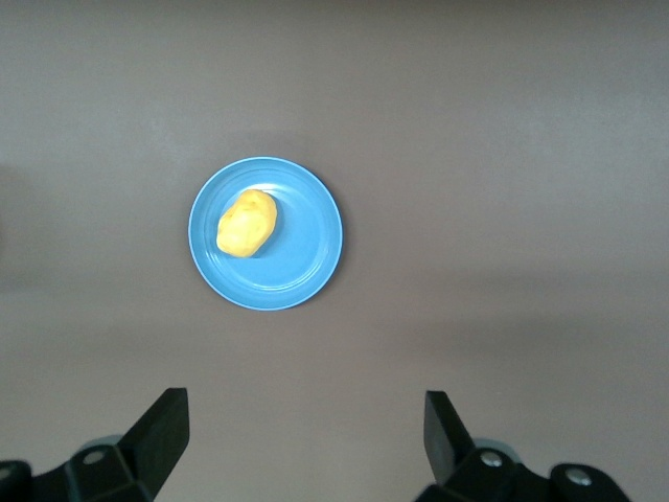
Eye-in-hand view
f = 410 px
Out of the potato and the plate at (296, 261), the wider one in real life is the plate.
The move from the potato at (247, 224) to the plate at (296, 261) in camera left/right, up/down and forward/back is 5 centimetres right, 5 centimetres down and 5 centimetres forward.
